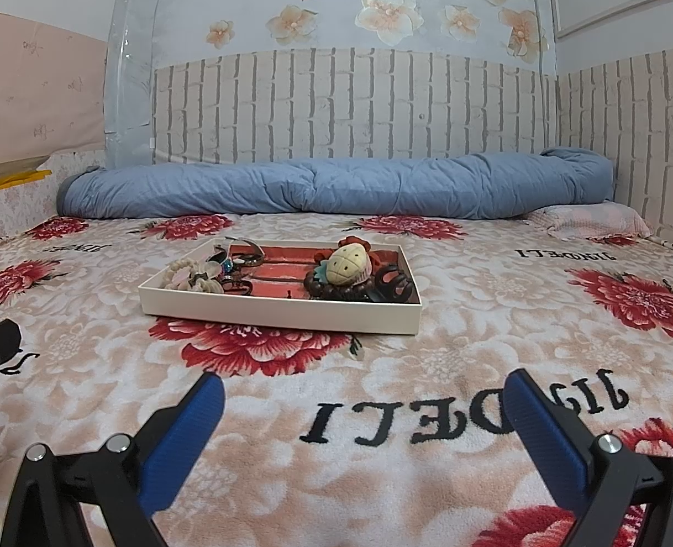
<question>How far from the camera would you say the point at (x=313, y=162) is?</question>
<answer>105.2 centimeters</answer>
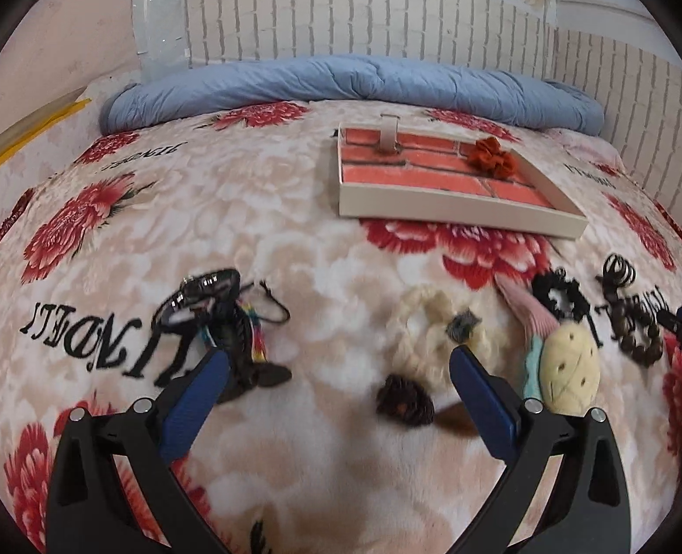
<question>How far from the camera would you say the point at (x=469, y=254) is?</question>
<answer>23.0 centimeters</answer>
